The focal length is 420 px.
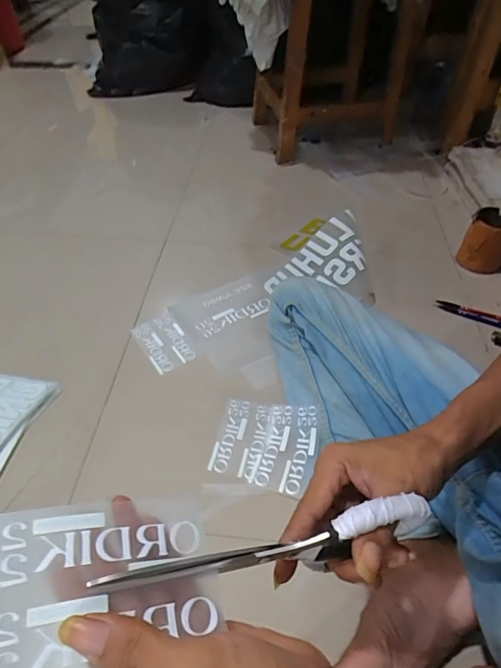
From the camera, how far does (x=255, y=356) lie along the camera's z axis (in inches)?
27.01

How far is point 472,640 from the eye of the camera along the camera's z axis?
415 millimetres

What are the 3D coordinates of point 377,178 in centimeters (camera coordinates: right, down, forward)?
(33.3, -40.5, 114.0)

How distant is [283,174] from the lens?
1187mm

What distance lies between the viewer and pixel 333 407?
0.539m

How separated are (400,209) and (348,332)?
24.36 inches

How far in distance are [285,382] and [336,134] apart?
1.012 meters

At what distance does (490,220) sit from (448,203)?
0.818ft

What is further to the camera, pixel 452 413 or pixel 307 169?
pixel 307 169

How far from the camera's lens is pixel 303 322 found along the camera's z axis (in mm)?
583

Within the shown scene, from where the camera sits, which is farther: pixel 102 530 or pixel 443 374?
pixel 443 374

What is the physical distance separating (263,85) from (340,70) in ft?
0.773

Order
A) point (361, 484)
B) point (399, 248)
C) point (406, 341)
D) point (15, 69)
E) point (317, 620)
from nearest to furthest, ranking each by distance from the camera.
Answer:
1. point (361, 484)
2. point (317, 620)
3. point (406, 341)
4. point (399, 248)
5. point (15, 69)

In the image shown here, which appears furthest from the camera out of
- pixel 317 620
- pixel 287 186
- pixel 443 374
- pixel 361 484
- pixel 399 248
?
pixel 287 186

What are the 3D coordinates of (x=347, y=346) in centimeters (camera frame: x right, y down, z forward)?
(12.5, 1.8, 54.5)

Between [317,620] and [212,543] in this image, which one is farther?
[212,543]

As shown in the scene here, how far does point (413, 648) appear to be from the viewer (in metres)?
0.370

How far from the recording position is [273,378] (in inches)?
26.00

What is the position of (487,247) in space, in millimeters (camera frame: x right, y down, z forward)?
(453, -164, 825)

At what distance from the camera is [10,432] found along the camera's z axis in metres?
0.571

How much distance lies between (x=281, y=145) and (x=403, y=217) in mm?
375

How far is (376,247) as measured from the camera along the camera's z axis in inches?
36.71

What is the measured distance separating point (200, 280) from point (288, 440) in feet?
1.573
